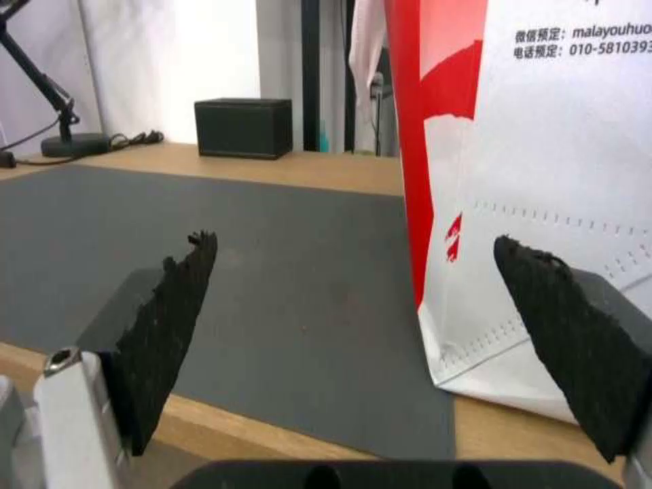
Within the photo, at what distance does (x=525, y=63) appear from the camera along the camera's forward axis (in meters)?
0.169

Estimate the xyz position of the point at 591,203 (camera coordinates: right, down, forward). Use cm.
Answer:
(13.8, -1.7, 16.9)

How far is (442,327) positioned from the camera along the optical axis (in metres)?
0.220

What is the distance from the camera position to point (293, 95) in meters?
1.036

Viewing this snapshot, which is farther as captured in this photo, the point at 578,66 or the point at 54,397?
the point at 578,66

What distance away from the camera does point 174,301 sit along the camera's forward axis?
0.332 feet

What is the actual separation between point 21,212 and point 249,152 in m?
0.413

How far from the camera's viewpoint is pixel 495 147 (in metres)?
0.183

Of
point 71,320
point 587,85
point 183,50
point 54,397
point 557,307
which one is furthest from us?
point 183,50

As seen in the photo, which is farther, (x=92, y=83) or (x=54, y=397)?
(x=92, y=83)

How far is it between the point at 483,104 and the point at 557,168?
46 mm

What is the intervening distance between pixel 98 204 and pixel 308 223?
374 millimetres

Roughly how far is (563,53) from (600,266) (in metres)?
0.085

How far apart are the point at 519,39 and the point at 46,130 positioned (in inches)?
51.58

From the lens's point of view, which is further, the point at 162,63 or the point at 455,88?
the point at 162,63

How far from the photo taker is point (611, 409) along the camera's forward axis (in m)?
0.078

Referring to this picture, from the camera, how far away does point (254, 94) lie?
85.5cm

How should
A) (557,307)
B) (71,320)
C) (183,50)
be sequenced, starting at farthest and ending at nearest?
(183,50) > (71,320) > (557,307)

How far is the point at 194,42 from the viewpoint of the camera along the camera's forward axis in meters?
0.857

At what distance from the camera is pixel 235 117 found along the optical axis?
2.463ft

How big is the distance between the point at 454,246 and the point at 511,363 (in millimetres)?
65

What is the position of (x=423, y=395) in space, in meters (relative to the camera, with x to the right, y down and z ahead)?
(0.064, 0.074, 0.218)

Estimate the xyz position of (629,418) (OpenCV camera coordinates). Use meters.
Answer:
(0.069, 0.029, 0.074)
